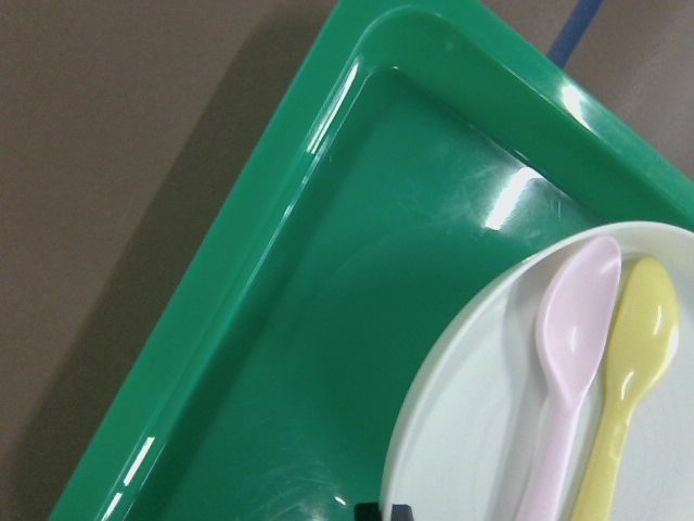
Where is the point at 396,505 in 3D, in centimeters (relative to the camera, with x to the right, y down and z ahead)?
(1.5, 7.3, 15.2)

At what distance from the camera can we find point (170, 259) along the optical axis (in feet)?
0.593

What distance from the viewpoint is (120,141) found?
6.81 inches

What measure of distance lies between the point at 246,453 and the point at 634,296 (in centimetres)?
15.3

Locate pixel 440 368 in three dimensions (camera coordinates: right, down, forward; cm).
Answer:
(3.0, 3.4, 16.0)

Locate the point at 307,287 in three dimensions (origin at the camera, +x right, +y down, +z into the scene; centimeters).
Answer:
(-1.5, 0.9, 19.1)

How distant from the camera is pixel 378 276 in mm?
199

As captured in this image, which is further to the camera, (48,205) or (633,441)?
(633,441)

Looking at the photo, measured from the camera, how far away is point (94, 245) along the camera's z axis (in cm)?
17.4

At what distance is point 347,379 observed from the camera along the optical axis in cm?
19.9

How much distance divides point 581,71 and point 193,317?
19.6 centimetres

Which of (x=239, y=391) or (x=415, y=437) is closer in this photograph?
(x=415, y=437)

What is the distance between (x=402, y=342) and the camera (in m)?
0.204

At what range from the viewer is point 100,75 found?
0.556 ft

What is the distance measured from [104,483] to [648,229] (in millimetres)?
192

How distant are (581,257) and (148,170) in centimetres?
15.0

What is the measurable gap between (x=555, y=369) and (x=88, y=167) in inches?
6.77

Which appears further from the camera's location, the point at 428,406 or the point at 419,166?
the point at 419,166

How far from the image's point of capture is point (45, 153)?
0.548 feet

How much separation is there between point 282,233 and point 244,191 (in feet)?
0.117

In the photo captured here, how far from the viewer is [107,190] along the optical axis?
0.173 meters
